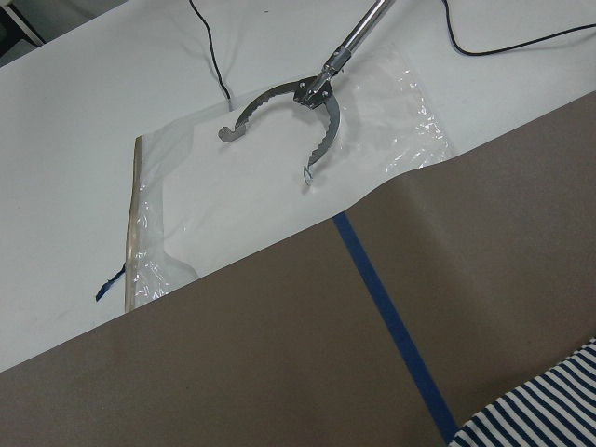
How far into the scene is the spot at pixel (303,426), counting from the camera? No need to be exact.
0.26 metres
Looking at this photo, what's the depth of the spot at pixel (441,121)? No need to be exact.
0.47 metres
In three-dimensional space, how far apart are the spot at pixel (303,426) and the spot at pixel (473,79)? No need to be exact.
0.41 metres
I'd like to know the distance between the spot at pixel (263,239) and the spot at pixel (339,199). No need to be exact.
0.09 metres
